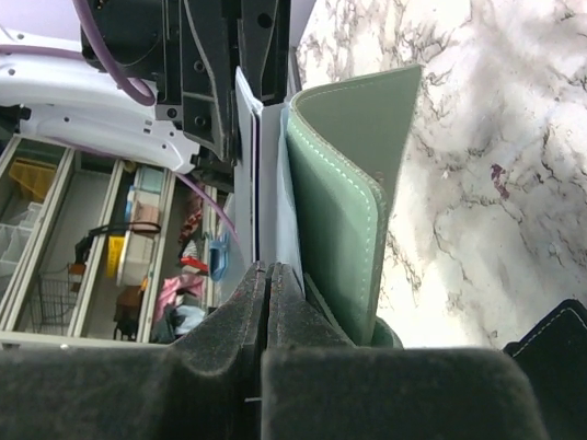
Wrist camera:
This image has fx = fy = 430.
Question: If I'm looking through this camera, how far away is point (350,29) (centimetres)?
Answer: ~50.8 centimetres.

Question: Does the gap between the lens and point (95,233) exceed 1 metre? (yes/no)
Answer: Yes.

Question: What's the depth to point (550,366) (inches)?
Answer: ~6.9 inches.

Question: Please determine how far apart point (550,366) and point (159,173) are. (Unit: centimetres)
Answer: ~302.3 centimetres.

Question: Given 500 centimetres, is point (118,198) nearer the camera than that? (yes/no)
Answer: Yes.

